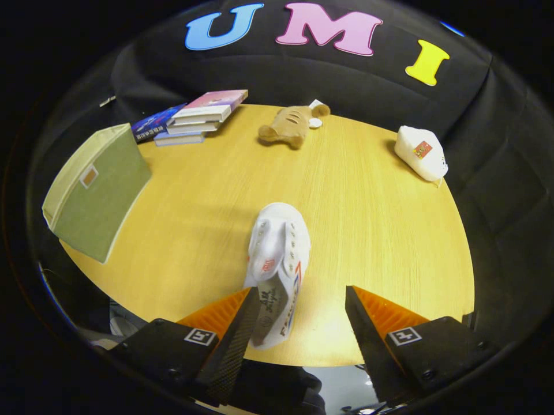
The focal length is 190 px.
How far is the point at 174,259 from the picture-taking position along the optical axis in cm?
28.3

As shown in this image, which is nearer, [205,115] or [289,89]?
[205,115]

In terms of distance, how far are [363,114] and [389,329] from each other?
79.8cm

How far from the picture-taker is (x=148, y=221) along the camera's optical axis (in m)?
0.33

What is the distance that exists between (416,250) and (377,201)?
14.2 cm

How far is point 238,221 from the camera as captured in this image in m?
0.33

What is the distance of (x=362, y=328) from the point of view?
8.1 centimetres

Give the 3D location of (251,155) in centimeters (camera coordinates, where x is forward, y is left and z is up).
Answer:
(43.6, 6.3, 14.2)

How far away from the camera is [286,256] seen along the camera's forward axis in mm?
220

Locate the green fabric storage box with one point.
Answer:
[97, 193]

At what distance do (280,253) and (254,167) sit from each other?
0.835 ft

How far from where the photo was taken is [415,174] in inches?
16.19

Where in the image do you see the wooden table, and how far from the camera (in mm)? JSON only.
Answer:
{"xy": [371, 230], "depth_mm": 308}

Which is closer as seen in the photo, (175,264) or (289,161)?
(175,264)

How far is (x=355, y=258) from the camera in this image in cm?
27.7

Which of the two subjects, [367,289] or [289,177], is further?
[289,177]

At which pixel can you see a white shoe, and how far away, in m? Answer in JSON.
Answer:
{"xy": [277, 271], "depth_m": 0.204}

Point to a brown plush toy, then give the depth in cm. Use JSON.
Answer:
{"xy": [290, 128], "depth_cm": 42.5}

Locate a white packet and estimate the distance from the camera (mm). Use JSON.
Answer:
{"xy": [422, 153], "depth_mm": 340}

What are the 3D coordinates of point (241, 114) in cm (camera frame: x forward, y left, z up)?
(58.0, 13.6, 36.9)

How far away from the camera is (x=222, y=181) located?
0.39 m

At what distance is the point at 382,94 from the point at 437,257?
667 millimetres
